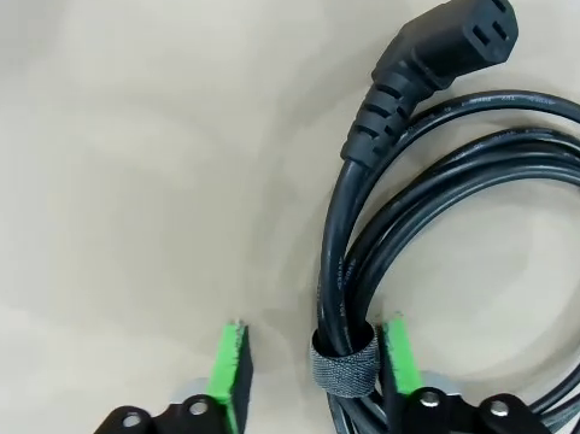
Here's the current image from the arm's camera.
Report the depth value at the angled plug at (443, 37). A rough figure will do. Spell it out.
Ninety-seven millimetres.
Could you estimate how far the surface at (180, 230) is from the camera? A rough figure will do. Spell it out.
One hundred forty-one millimetres.
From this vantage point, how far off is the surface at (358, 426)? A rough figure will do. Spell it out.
One hundred thirty-eight millimetres.
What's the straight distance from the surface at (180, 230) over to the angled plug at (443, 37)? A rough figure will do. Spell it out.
Ninety-eight millimetres.
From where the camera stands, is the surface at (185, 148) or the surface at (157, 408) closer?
The surface at (185, 148).
